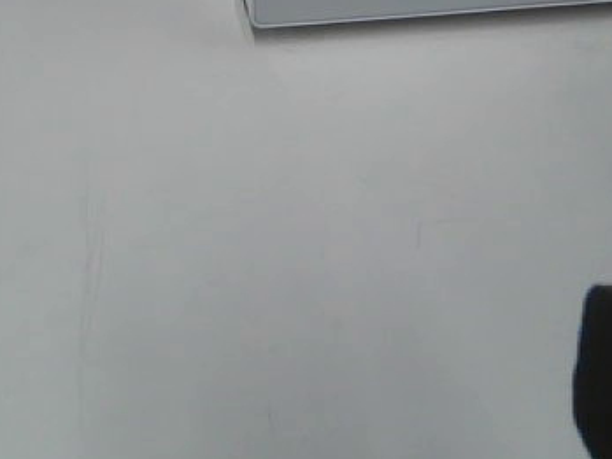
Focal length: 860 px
Operator: Pixel x=391, y=253 — depth?
Robot: roughly 446 millimetres
Operator: What's the z-distance of pixel x=455, y=295 from the camera?
Robot: roughly 433 millimetres
Operator: Determine the distance from pixel x=412, y=268 to pixel x=460, y=197.
Robot: roughly 55 millimetres
